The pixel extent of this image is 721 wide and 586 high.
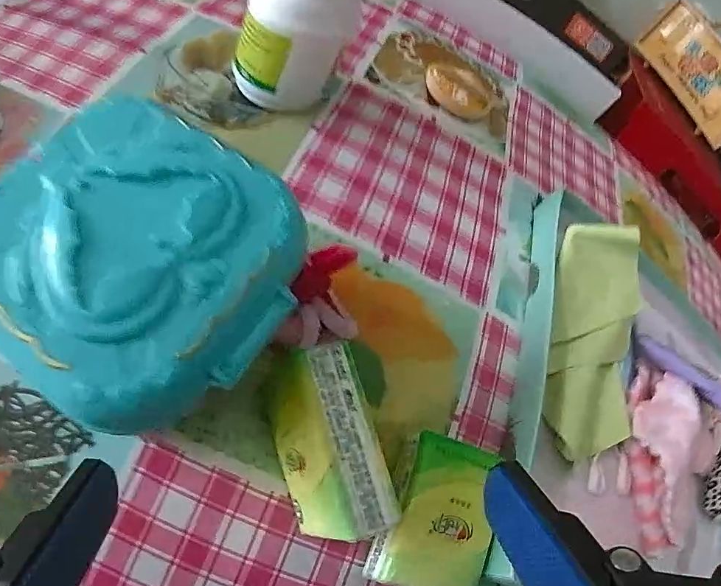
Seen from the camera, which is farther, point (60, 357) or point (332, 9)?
point (332, 9)

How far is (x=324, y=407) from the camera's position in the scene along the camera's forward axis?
0.442 ft

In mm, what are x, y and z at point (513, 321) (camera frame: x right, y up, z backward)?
(86, -14, -243)

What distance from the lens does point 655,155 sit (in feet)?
1.57

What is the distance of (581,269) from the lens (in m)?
0.24

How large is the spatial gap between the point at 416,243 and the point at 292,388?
0.12 metres

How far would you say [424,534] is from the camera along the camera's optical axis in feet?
0.50

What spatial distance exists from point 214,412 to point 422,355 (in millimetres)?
98

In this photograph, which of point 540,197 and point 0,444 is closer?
point 0,444

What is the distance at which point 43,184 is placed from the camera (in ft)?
0.29

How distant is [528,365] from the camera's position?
21.6 centimetres

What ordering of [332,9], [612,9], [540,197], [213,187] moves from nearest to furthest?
[213,187]
[332,9]
[540,197]
[612,9]

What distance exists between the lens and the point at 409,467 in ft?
0.55

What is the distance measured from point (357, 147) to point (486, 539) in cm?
21.2

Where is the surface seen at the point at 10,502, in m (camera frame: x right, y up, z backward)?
(-0.127, -0.075, -0.116)

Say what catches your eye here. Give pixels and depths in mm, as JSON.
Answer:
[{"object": "tray", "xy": [538, 304], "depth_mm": 230}, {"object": "white pill bottle", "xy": [299, 29], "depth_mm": 190}, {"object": "teal heart box", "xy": [123, 265], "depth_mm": 87}]

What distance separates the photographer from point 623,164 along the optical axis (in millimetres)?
394

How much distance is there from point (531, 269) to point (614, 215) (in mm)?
154
